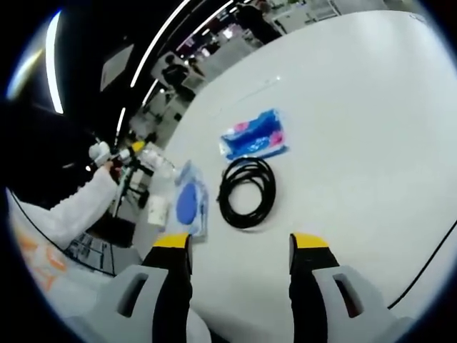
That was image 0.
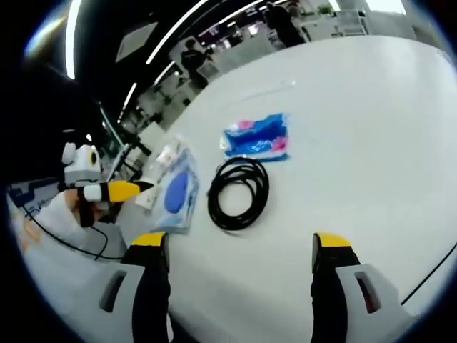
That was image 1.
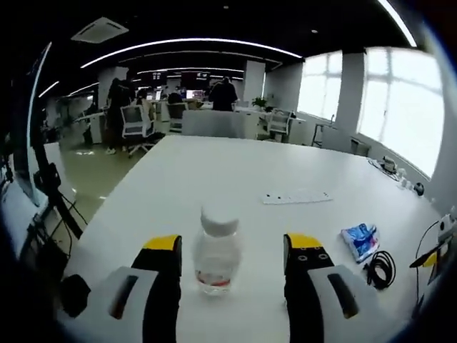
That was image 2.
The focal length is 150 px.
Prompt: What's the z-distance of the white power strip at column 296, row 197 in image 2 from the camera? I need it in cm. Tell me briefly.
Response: I'd say 43.3 cm.

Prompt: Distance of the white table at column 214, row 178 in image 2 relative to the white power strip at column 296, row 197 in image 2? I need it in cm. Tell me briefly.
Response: 26.9 cm

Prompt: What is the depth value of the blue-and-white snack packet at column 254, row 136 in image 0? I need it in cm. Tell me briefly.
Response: That's 27.3 cm.

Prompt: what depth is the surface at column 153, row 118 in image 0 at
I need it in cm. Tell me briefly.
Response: Looks like 405.0 cm.

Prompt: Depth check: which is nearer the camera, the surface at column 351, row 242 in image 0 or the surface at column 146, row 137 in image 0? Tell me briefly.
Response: Looks like the surface at column 351, row 242 in image 0.

